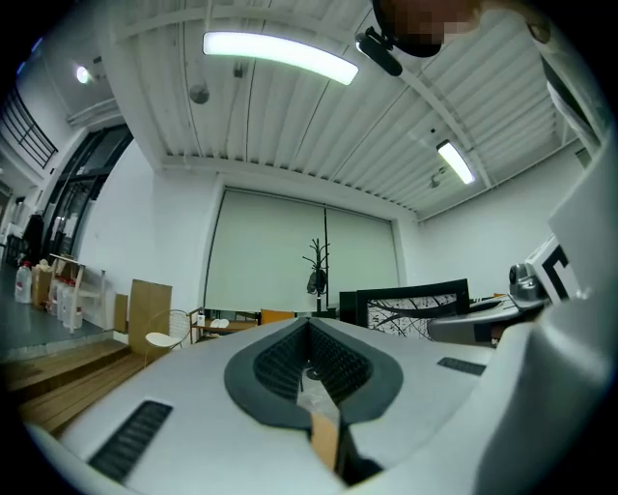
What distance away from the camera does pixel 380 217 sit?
305.3cm

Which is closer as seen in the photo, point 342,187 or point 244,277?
point 244,277

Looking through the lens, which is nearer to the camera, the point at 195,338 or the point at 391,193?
the point at 195,338

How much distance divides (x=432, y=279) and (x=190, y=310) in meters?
4.681

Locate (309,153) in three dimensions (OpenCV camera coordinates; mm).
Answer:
(28, -1396, 1927)

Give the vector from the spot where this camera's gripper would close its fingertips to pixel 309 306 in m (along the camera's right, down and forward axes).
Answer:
(0.021, 0.827, 1.988)

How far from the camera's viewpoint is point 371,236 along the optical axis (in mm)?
2883

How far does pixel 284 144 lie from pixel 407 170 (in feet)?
6.680

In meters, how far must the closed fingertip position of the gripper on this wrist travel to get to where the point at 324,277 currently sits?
1.803

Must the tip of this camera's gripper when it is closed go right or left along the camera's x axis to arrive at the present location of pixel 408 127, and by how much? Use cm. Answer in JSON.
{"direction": "right", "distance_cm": 127.2}

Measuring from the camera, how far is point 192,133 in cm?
138.7

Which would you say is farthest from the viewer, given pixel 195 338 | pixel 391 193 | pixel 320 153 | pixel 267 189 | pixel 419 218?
pixel 419 218

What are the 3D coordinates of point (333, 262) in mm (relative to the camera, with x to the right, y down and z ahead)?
(438, 241, 2425)

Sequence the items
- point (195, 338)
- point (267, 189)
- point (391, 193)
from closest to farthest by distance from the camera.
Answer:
point (195, 338)
point (267, 189)
point (391, 193)

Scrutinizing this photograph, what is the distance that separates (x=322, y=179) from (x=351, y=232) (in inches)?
44.59

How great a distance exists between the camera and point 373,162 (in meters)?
2.007

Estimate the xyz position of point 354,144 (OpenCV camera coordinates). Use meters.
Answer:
(0.654, -1.436, 1.724)

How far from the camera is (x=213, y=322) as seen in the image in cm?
131.0

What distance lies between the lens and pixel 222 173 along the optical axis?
1916 mm

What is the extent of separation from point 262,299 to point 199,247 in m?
1.072

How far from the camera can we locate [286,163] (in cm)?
213.6

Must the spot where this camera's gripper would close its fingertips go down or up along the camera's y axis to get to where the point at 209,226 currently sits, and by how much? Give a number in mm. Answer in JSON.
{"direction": "up", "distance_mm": 342}

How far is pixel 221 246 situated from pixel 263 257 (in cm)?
61.9

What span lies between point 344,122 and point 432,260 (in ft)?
11.651

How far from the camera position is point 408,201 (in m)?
2.895

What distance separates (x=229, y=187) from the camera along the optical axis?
212.4cm

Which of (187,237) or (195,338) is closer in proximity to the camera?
(195,338)
